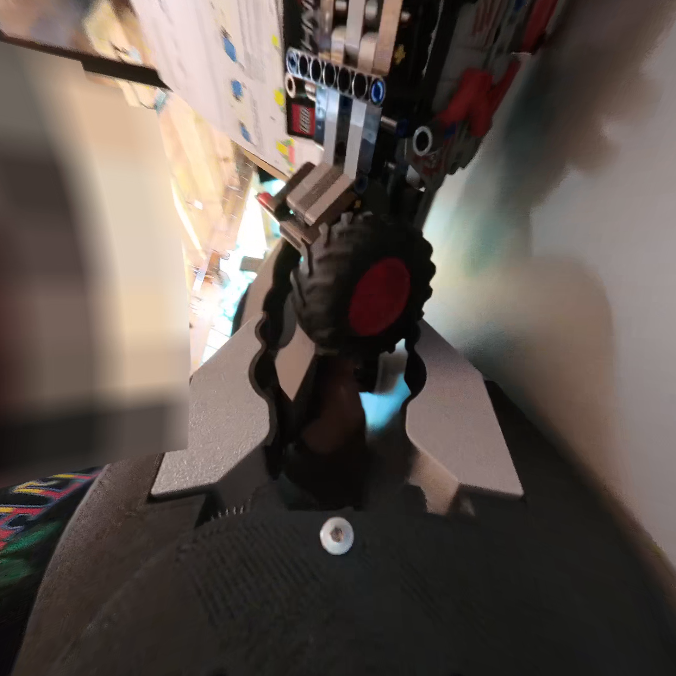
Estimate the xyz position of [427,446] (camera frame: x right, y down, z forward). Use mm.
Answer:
(22, 27, 69)

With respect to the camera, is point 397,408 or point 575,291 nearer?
point 575,291

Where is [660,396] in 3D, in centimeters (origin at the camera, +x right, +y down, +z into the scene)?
(6.4, 1.2, 5.6)

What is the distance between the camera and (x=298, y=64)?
0.342 feet

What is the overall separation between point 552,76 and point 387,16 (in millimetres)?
65

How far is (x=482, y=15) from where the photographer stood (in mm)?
83

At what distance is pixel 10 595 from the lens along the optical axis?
0.590 feet

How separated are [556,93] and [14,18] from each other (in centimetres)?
288.9

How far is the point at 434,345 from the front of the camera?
4.13 inches

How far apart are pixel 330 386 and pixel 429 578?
0.473ft

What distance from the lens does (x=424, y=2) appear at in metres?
0.078

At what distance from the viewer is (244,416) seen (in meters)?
0.077

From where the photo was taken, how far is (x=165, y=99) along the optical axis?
3.938 meters

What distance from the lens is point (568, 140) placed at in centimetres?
8.9

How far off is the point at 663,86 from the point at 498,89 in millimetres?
52

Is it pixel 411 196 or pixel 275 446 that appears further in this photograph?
pixel 411 196

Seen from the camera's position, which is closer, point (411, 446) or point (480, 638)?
point (480, 638)

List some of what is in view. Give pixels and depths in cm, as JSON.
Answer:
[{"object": "red hub", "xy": [365, 292], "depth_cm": 9.8}, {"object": "grey block", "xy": [318, 190], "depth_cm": 12.2}, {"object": "chassis", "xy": [340, 80], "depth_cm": 9.4}]
